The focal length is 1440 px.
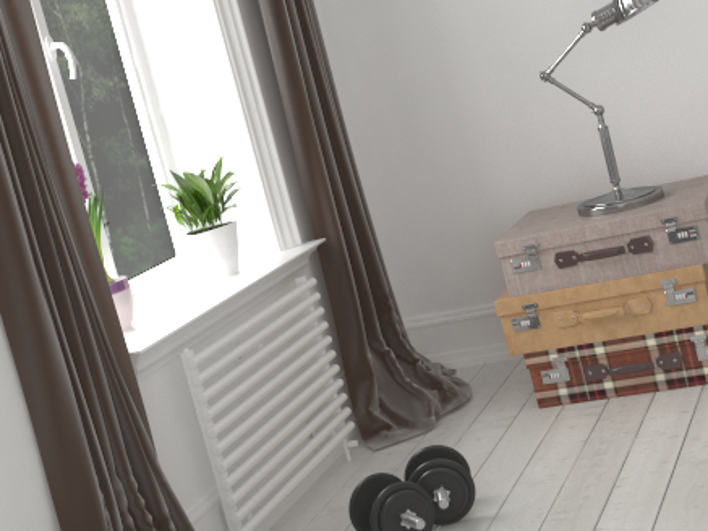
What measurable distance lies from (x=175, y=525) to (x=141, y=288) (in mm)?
1119

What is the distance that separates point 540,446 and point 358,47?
1761 mm

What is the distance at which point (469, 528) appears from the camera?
3694 mm

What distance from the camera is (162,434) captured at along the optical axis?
12.1 ft

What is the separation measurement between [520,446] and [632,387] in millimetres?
451

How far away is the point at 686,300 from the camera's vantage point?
4.36 metres

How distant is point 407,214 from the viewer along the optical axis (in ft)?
17.5

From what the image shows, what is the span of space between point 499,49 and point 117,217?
1.56m

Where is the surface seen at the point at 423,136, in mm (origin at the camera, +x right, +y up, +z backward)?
(252, 470, -5258)

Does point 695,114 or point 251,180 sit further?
point 695,114

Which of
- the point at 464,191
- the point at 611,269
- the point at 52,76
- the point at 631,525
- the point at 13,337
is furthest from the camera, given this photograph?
the point at 464,191

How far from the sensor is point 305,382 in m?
4.54

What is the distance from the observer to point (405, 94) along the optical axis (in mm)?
5241

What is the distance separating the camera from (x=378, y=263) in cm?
489

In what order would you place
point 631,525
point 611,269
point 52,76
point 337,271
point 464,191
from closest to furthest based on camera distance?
1. point 631,525
2. point 52,76
3. point 611,269
4. point 337,271
5. point 464,191

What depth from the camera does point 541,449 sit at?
4186 mm

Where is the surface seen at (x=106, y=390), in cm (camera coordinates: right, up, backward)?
(-57, -29, -330)

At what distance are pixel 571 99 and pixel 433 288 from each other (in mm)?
873

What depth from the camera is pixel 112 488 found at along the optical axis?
3.28 meters

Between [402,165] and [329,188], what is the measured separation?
27.1 inches

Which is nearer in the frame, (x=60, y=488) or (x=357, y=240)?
(x=60, y=488)

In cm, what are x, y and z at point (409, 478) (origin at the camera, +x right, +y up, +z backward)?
(15, -57, -387)

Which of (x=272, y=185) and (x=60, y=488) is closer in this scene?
(x=60, y=488)
